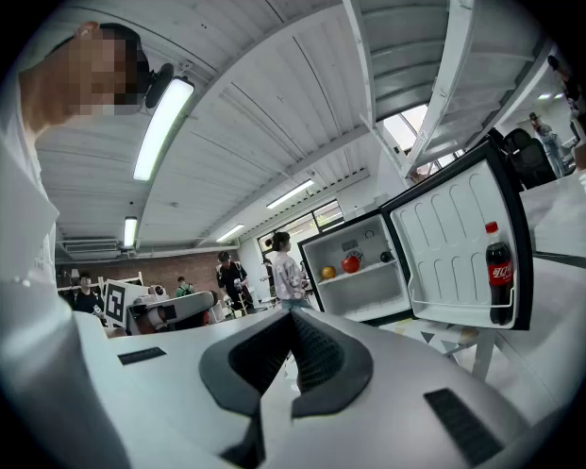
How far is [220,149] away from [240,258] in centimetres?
360.2

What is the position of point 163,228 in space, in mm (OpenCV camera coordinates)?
(-3172, -149, 2783)

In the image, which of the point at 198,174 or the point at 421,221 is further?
the point at 198,174

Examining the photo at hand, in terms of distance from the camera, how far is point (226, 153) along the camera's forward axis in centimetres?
179.6

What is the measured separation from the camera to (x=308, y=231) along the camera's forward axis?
418.1 cm

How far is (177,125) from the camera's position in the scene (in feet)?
3.085

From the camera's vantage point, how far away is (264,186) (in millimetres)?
2927

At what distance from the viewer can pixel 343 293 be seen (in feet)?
2.394

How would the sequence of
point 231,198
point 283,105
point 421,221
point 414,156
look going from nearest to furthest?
point 421,221
point 414,156
point 283,105
point 231,198

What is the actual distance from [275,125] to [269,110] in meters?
0.257

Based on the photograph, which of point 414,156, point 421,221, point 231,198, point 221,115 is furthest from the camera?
point 231,198

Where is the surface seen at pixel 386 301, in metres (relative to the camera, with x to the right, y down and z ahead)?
(0.461, 0.329, 0.593)

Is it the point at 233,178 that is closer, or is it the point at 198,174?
the point at 198,174

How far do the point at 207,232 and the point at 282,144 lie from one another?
3.276 m

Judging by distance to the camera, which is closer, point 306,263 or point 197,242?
point 306,263

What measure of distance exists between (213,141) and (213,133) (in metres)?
0.119

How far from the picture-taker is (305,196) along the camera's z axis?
4.114 metres

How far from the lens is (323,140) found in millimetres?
2184

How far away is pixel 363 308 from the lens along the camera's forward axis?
0.638 m

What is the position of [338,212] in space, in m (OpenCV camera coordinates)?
(1.317, -0.633, 4.025)

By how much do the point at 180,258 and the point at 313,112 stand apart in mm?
4986

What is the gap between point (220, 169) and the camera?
204.1 centimetres

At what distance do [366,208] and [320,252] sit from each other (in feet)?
10.215
